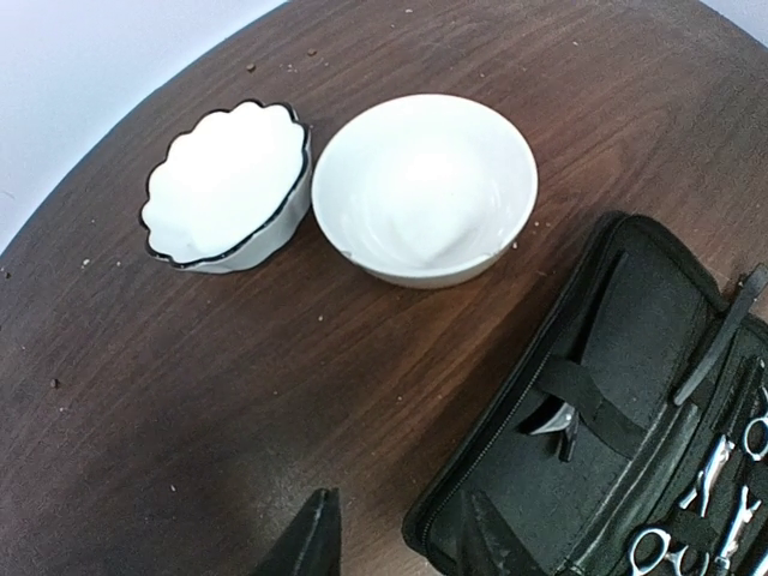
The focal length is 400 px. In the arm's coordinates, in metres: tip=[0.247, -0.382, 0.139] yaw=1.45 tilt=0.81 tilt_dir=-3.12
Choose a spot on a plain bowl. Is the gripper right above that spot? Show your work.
Plain bowl: at (425, 185)
Where the gripper would land: (428, 483)
Gap right in the image: about 0.002 m
Gap up in the image: about 0.177 m
Image right, in the arm's axes = (cos(yaw), sin(yaw)) = (cos(1.45), sin(1.45)) = (0.121, 0.993)
Image up, in the arm's axes = (-sin(yaw), cos(yaw)) = (-0.993, 0.121)
Move = gap right * image right + gap up * image up = 0.002 * (0.121, 0.993) + 0.177 * (-0.993, 0.121) = (-0.176, 0.023) m
Target = tip + move = (0.247, -0.382) + (-0.176, 0.023) = (0.071, -0.359) m
Distance to move = sqrt((-0.176)^2 + 0.023^2) = 0.177 m
Lined up (within 0.02 m)? 0.177 >= 0.02, so no
